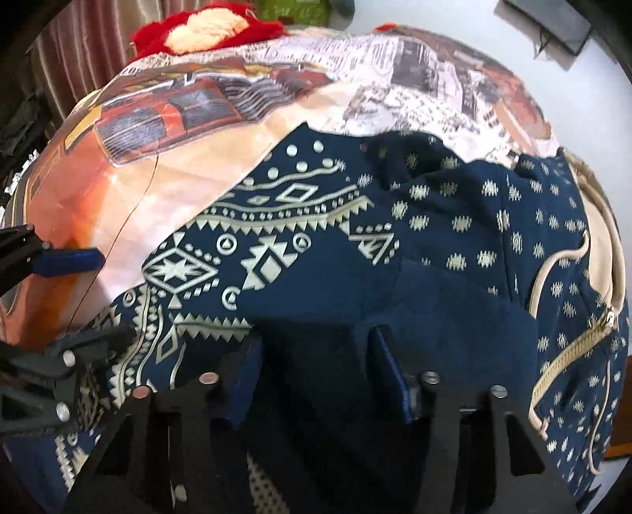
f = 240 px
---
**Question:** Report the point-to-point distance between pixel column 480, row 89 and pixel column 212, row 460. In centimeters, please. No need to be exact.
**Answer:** Somewhere around 50 centimeters.

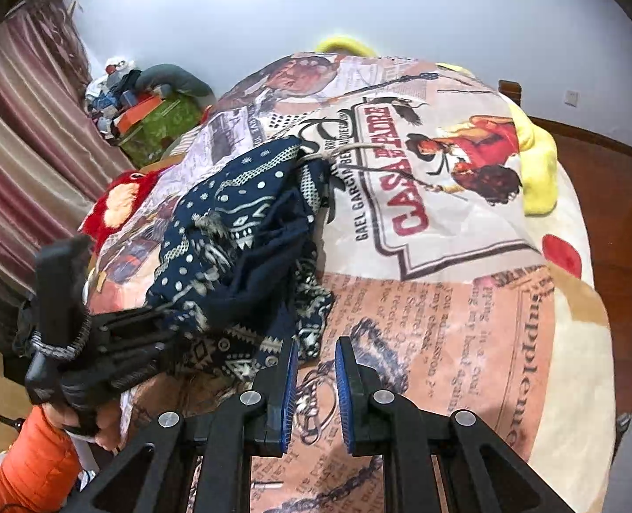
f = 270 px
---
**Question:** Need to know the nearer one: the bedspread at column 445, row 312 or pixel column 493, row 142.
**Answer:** The bedspread at column 445, row 312, by the look of it.

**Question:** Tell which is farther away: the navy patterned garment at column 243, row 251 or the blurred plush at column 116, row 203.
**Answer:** The blurred plush, it's more distant.

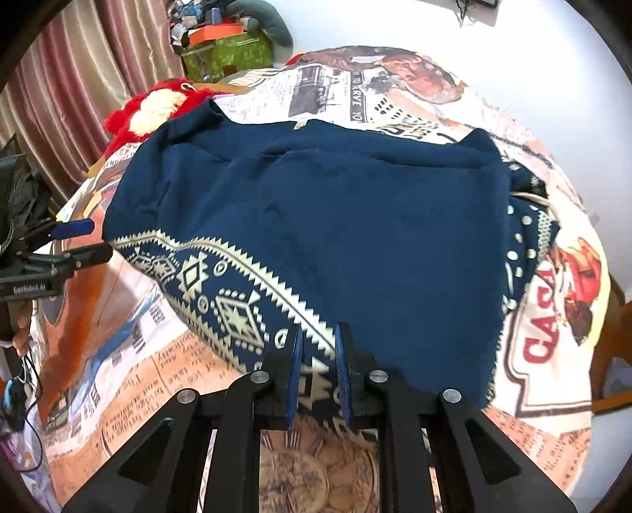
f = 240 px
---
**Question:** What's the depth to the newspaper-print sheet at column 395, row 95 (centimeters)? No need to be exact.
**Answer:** Approximately 35 centimeters.

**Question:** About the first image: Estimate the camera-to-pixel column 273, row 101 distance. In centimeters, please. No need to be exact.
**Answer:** Depth: 18 centimeters.

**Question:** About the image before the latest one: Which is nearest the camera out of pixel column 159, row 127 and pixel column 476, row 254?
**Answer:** It looks like pixel column 476, row 254 is nearer.

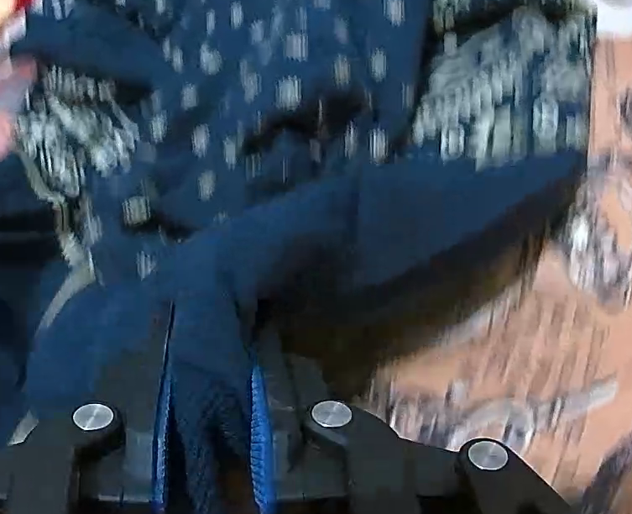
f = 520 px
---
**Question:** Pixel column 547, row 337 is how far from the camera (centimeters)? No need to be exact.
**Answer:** Estimated at 17 centimeters.

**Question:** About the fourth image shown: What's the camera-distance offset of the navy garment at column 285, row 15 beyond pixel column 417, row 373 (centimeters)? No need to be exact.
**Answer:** About 10 centimeters further away.

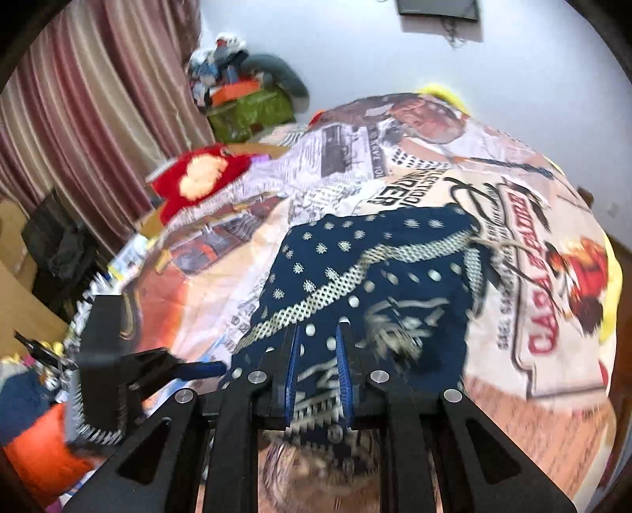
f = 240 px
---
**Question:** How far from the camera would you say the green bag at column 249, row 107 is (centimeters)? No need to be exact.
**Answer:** I'd say 122 centimeters.

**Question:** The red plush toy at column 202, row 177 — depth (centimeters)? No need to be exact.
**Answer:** The camera is 54 centimeters from the red plush toy at column 202, row 177.

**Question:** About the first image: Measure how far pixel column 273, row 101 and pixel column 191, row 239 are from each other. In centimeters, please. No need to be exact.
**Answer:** About 14 centimeters.

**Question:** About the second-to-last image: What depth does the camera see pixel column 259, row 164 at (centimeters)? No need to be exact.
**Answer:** 24 centimeters.

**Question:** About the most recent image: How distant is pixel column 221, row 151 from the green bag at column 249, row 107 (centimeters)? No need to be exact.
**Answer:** Just about 92 centimeters.

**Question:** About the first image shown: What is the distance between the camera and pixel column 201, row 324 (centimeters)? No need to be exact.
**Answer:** About 11 centimeters from the camera.

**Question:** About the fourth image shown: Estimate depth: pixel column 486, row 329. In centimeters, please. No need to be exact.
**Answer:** Maybe 18 centimeters.

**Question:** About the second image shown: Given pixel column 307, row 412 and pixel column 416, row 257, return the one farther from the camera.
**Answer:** Pixel column 416, row 257, by depth.

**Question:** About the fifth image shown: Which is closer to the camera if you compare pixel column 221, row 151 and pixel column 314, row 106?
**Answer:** It looks like pixel column 221, row 151 is nearer.

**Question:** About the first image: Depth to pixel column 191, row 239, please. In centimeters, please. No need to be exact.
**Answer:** The camera is 13 centimeters from pixel column 191, row 239.

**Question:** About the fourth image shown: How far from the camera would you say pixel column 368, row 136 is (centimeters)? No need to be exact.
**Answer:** Estimated at 25 centimeters.

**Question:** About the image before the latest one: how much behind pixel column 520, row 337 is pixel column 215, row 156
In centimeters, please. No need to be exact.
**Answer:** by 8 centimeters

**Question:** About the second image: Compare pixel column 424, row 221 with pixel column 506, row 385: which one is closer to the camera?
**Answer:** Pixel column 506, row 385, by the look of it.

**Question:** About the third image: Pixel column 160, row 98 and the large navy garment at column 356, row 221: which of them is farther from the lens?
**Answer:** The farther one is pixel column 160, row 98.

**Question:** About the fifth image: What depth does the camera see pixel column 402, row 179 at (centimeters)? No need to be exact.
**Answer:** Estimated at 36 centimeters.

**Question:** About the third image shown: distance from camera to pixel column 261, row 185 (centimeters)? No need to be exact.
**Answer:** 20 centimeters or so.

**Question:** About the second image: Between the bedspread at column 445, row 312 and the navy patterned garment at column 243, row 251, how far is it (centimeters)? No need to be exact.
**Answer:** Straight line: 18 centimeters.

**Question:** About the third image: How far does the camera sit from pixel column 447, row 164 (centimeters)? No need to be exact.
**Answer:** Approximately 16 centimeters.

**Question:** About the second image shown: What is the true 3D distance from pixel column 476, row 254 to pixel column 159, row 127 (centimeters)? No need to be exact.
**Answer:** I get 170 centimeters.

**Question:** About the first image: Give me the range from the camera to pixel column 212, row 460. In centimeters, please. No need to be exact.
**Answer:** Roughly 4 centimeters.

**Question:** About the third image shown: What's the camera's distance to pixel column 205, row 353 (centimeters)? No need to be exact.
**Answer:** 17 centimeters, roughly.

